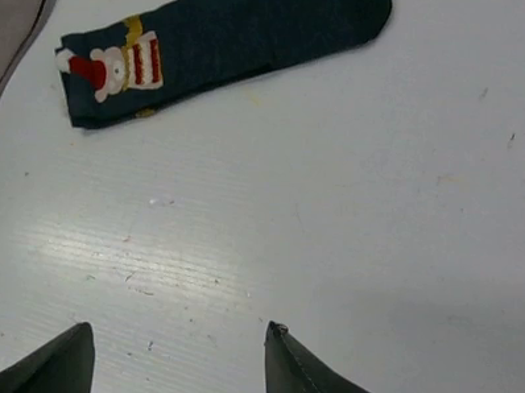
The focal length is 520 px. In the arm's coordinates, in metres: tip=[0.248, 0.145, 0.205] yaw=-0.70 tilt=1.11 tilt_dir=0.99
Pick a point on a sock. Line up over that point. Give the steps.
Sock: pixel (311, 9)
Spot straight below the gripper: (265, 367)
Gap right in the image ≈ 0.042 m
Gap up in the image ≈ 0.251 m
Image right, in the arm's axes = (cos(yaw), sin(yaw)) = (cos(-0.70), sin(-0.70)) = (0.765, -0.644)
Image up, in the arm's axes = (-sin(yaw), cos(yaw)) = (0.644, 0.765)
Move = gap right × image right + gap up × image up = 0.042 × (0.765, -0.644) + 0.251 × (0.644, 0.765) = (0.194, 0.165) m
Goal = tip + move = (0.248, 0.145) + (0.194, 0.165) = (0.442, 0.310) m
Length of the move = √(0.194² + 0.165²) = 0.255 m
Lined up before moving (within 0.02 m)? 0.255 ≥ 0.02, so no
